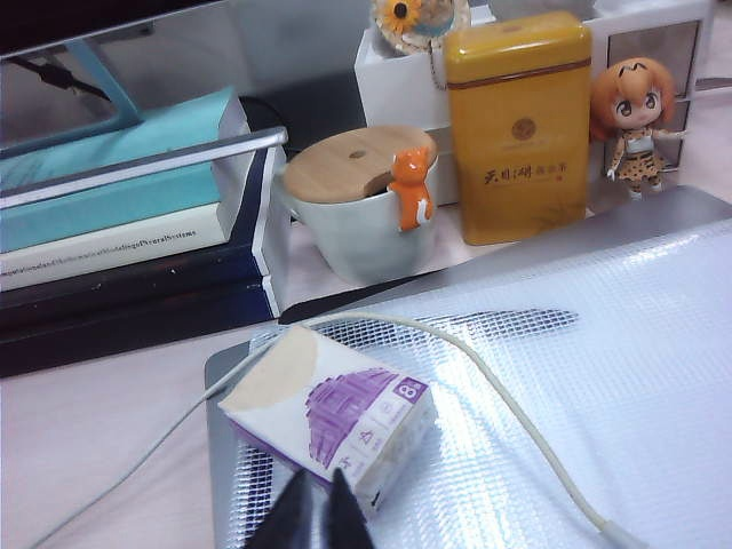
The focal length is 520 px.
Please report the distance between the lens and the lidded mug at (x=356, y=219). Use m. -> 0.314
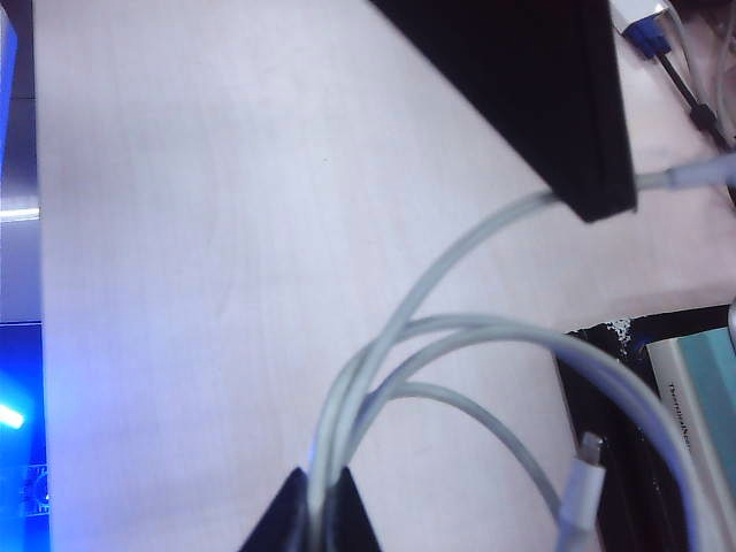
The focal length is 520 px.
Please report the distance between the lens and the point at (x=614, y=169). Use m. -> 0.102
